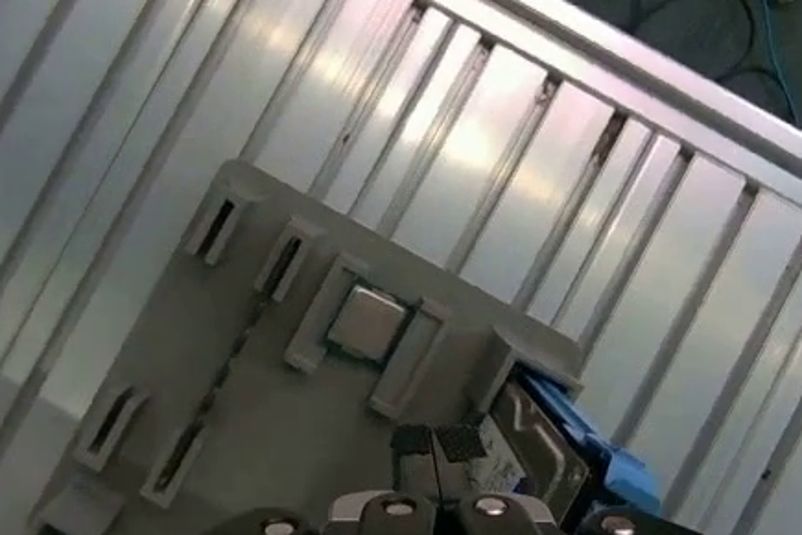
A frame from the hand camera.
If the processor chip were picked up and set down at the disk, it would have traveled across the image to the right.
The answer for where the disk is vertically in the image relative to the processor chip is down.
